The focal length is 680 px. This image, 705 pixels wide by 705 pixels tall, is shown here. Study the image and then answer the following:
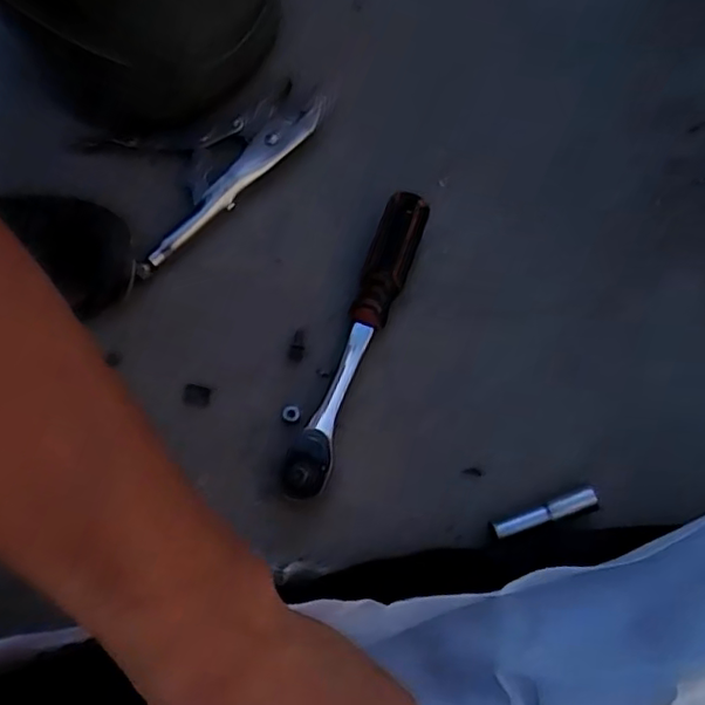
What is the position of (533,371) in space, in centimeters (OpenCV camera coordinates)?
(13.8, 1.5, 52.2)

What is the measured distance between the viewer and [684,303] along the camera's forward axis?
21.31 inches

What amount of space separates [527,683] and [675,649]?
0.09 m

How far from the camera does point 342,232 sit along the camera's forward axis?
0.56 metres

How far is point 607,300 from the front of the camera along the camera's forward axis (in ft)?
1.75

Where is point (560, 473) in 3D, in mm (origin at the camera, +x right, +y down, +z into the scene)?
(152, 89, 501)

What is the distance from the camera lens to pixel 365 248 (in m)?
0.55

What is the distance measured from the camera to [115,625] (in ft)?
0.71

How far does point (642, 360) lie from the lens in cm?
52.6

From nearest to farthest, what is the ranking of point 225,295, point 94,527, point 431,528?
point 94,527 < point 431,528 < point 225,295

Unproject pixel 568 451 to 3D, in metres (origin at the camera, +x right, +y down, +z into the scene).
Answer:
(0.160, 0.073, 0.506)

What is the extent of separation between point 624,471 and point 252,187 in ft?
1.21

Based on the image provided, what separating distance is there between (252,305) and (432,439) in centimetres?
17.6

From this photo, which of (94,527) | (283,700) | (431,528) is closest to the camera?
(94,527)

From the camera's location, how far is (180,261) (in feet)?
1.81

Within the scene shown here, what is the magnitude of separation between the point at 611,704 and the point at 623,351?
0.831ft

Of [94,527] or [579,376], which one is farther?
[579,376]

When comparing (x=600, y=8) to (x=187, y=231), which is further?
(x=600, y=8)

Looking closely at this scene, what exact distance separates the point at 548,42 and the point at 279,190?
31.9 cm

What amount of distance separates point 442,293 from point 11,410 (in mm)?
376

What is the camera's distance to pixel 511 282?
531 millimetres

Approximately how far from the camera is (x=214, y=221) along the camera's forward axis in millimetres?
563
